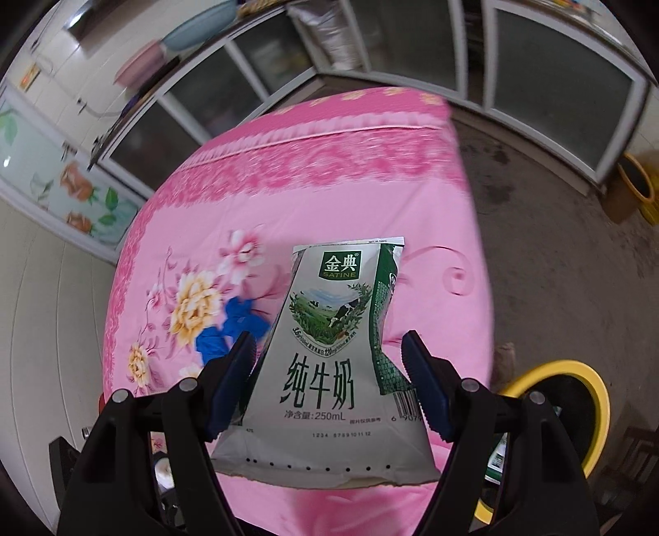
- z offset the surface at (448, 90) from the surface at (295, 218): 19.8 in.
- the surface at (445, 433)/the surface at (223, 89) farther from lens: The surface at (223, 89).
- measured distance the surface at (289, 158) to the surface at (223, 89): 46.1 in.
- Euclidean distance the surface at (448, 90) to the surface at (295, 218): 43.6 in.
- the surface at (208, 286) depth estimate: 15.5 in.
- further back: the surface at (289, 158) or the surface at (523, 186): The surface at (523, 186).
- the surface at (208, 286) ↔ the surface at (523, 186) distance: 45.5 in.
